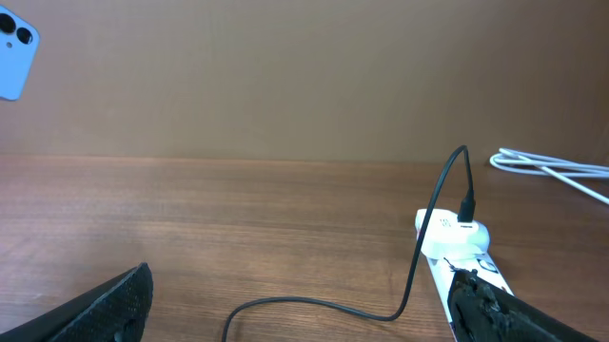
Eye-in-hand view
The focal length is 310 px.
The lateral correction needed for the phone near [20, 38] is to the left.
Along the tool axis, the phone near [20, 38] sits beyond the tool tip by 19.6 cm.
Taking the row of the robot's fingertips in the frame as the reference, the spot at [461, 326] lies below it.
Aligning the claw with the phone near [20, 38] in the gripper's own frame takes 22.8 cm left and 6.5 cm up.
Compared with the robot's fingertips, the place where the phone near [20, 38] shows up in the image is higher.
